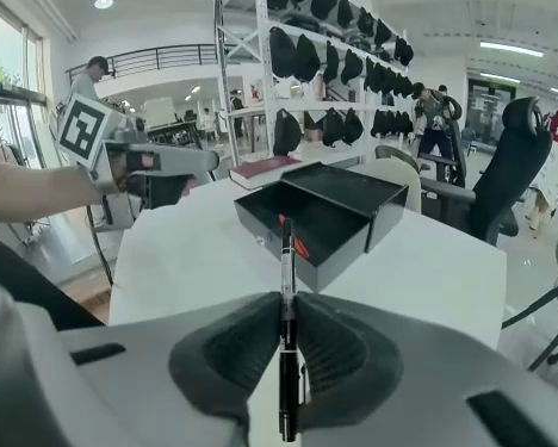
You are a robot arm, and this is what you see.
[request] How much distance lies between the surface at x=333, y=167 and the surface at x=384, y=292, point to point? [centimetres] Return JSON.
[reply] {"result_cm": 32.1}
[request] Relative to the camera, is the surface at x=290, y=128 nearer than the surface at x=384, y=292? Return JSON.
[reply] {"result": false}
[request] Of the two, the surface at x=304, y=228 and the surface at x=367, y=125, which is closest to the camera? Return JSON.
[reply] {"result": "surface at x=304, y=228"}
